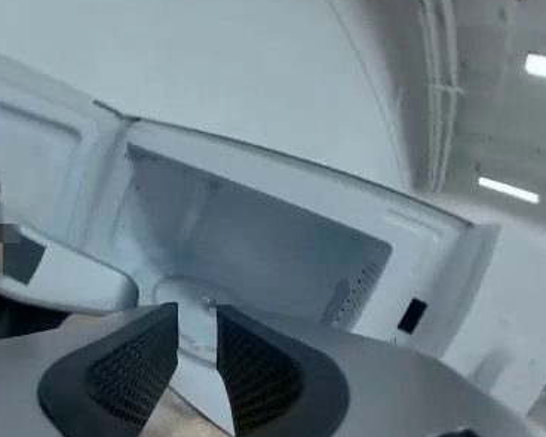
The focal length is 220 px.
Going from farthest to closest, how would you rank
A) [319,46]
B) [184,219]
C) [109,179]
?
[319,46] > [184,219] > [109,179]

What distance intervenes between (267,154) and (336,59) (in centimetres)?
136.2

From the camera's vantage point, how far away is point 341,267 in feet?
1.238

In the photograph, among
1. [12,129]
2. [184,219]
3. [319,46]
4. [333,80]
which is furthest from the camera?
[333,80]

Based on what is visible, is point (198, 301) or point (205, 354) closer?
point (205, 354)

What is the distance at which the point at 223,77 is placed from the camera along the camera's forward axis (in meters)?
0.680

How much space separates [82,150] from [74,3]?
54.0cm

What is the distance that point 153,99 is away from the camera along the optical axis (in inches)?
20.96

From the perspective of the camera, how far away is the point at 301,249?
0.406 meters

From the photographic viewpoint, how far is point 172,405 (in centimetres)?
17.1

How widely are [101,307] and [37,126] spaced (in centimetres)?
20.0

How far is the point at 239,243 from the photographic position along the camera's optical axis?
439mm

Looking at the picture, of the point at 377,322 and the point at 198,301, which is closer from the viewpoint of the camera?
the point at 377,322

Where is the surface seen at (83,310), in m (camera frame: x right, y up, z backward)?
(-0.077, -0.043, -0.070)

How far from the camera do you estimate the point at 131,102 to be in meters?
0.486

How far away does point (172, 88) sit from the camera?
0.562m

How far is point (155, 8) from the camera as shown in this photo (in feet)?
1.377

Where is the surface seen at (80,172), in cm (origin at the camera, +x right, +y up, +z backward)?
(-20.2, 4.8, -17.8)

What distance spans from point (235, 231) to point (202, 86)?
1.696ft

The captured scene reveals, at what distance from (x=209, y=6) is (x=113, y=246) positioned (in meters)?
0.792

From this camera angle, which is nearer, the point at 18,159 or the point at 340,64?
the point at 18,159

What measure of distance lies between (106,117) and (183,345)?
26.4 cm

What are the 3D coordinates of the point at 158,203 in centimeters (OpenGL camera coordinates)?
(-18.3, 2.2, -32.8)
